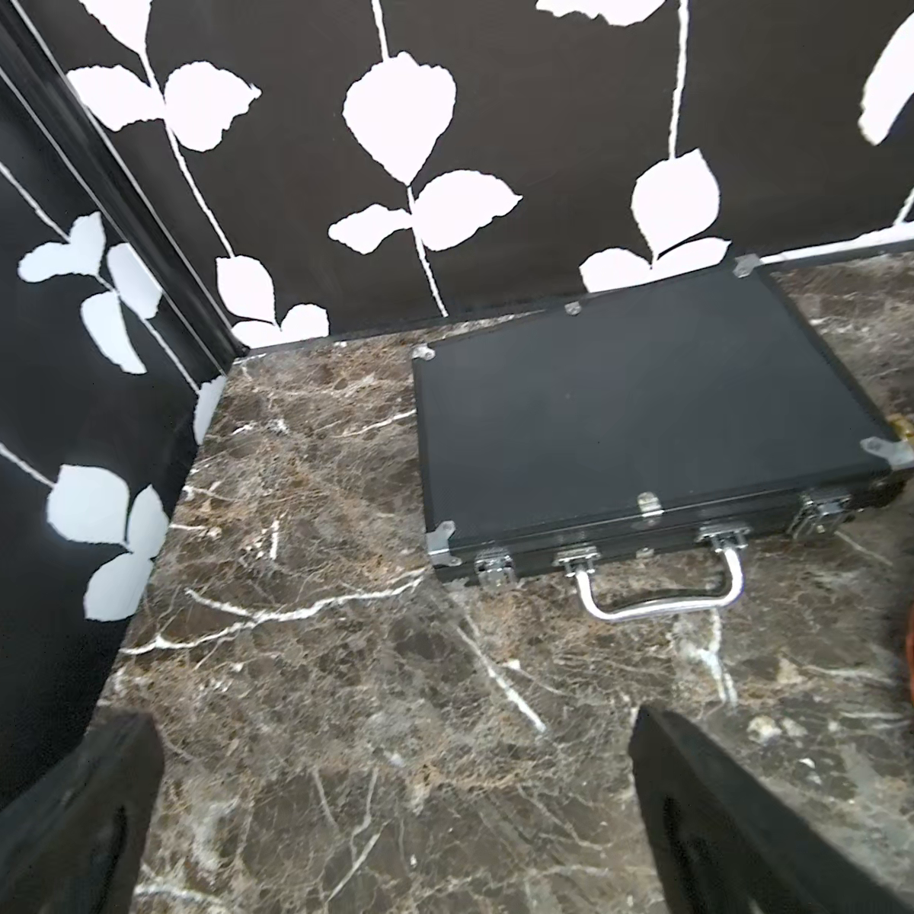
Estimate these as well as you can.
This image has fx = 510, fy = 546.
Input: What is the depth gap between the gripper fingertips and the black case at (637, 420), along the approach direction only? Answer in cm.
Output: 27.1 cm
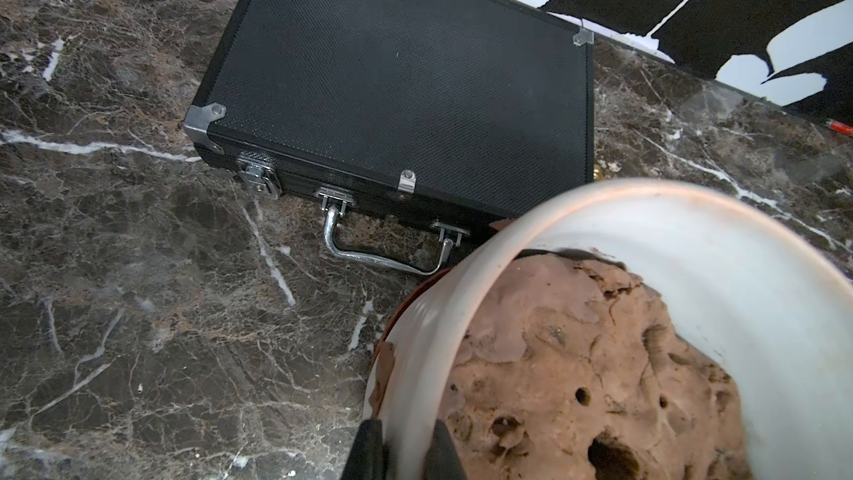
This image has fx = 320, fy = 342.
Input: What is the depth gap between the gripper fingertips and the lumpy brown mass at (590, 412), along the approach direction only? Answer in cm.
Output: 2.1 cm
